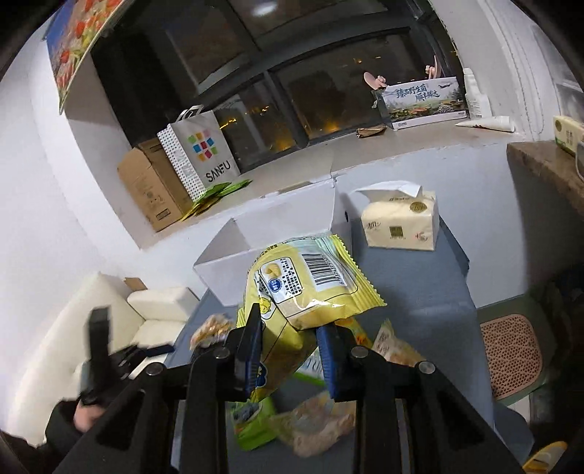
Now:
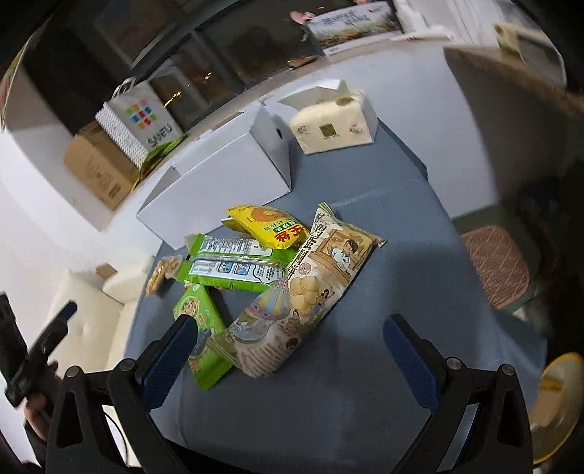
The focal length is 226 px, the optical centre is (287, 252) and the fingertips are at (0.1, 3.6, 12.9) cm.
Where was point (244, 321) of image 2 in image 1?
[303, 414]
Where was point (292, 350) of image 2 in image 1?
[338, 440]
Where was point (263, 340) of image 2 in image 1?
[320, 432]
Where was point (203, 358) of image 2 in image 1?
[248, 425]
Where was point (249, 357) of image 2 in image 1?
[304, 442]
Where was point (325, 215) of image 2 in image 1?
[389, 336]
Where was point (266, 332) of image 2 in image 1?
[324, 427]
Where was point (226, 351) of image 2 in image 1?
[276, 429]
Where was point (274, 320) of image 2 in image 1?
[331, 419]
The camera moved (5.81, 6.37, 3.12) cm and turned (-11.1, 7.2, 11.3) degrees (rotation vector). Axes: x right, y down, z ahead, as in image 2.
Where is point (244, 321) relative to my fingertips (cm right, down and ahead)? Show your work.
Match in image 1: (303, 414)
Lens distortion: too large to triangulate
Depth by eye ≈ 19.0 cm
Right of the camera ≈ -3.9 cm
Down from the camera ≈ 6.1 cm
From the fingertips = (right, down, depth) − fingertips = (-3.9, 6.1, 19.0) − (0.1, 3.6, 12.9) = (-4.0, 2.5, 6.1) cm
Between the fingers? no
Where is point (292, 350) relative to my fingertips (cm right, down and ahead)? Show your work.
Match in image 1: (338, 440)
Lens distortion: too large to triangulate
Depth by eye ≈ 17.6 cm
Right of the camera ≈ 0.4 cm
Down from the camera ≈ 8.2 cm
From the fingertips = (right, down, depth) − fingertips = (0.4, 8.2, 17.6) − (0.1, 3.6, 12.9) = (0.3, 4.6, 4.7) cm
Between the fingers? no
